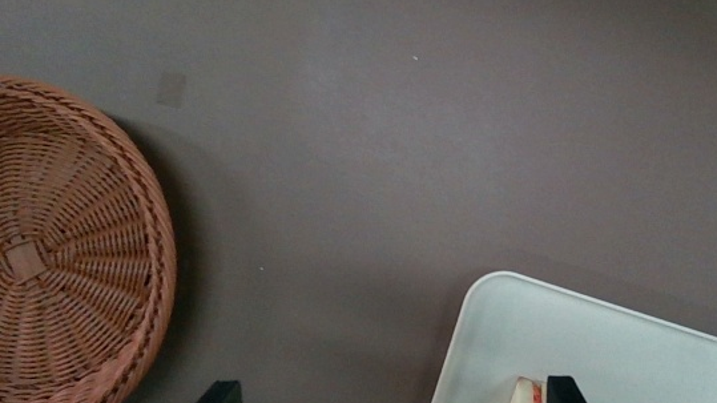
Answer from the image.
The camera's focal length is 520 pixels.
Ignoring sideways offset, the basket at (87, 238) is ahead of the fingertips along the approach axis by 27.2 cm.
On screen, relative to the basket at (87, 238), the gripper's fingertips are lower.
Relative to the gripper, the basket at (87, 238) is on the left.
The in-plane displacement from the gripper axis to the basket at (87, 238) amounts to 27.7 cm to the left and 2.8 cm down.
